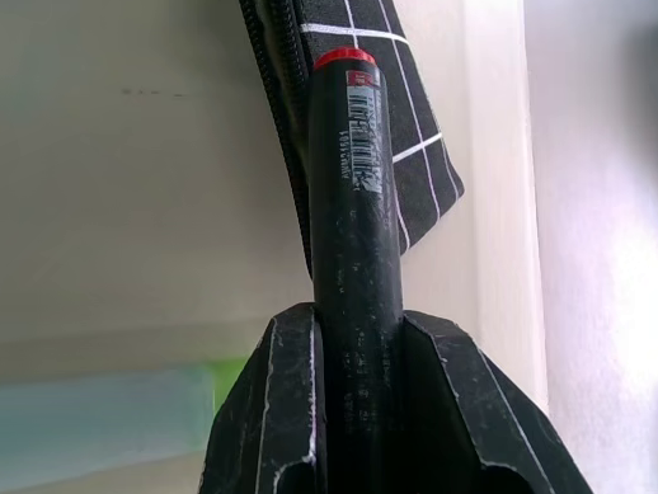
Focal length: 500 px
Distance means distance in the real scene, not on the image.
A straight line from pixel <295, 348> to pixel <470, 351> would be 3 centimetres long.
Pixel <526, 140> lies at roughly 29 centimetres from the camera.
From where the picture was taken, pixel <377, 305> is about 9 centimetres away.
